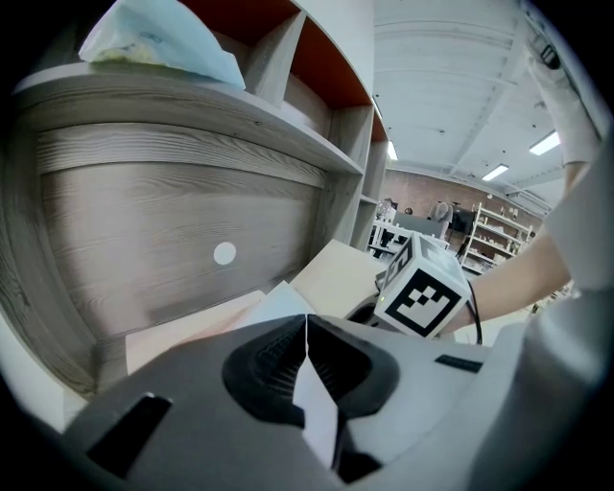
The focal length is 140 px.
In camera coordinates, the spot at <353, 163> has a depth of 29.5 cm.
Of the spot at <415, 165> and the spot at <331, 222>, the more remote from the camera is the spot at <415, 165>.
In this image, the depth of the spot at <299, 262> is roughly 50.0 cm.
Measured in 3D, the distance from the spot at <275, 208> to the spot at <299, 262> is 22.3 cm.
Relative to the camera, the spot at <342, 249> sits at a depth of 41.3 cm.
Seen from the camera, the spot at <275, 208> lies at a depth of 34.1 cm.
In this image, the depth of the spot at <265, 283> is roughly 39.6 cm.
Between the spot at <342, 249> and the spot at <415, 165>, the distance is 544.4 cm.
